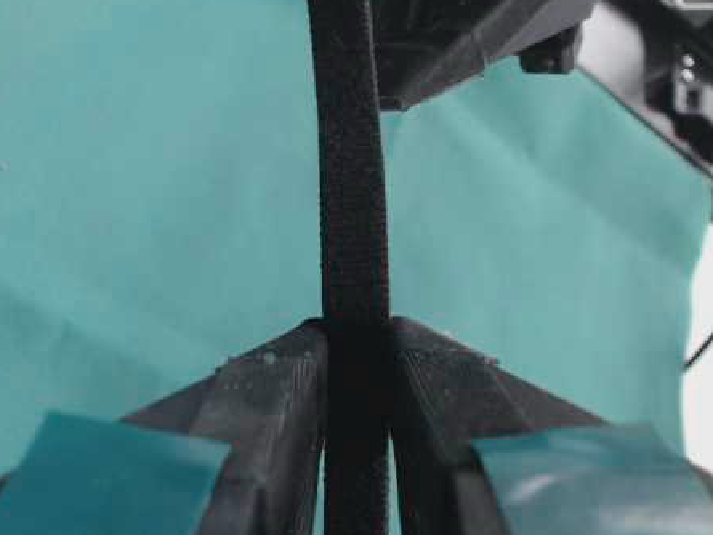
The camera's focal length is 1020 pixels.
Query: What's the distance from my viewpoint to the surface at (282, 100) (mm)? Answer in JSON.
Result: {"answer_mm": 543}
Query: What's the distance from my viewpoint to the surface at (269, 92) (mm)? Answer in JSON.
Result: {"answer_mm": 540}
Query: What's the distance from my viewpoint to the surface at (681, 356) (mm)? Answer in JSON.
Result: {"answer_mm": 648}
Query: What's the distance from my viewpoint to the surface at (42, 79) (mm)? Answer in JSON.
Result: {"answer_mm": 457}
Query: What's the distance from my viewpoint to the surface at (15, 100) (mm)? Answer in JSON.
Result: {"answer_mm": 443}
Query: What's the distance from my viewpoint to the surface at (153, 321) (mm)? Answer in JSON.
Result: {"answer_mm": 428}
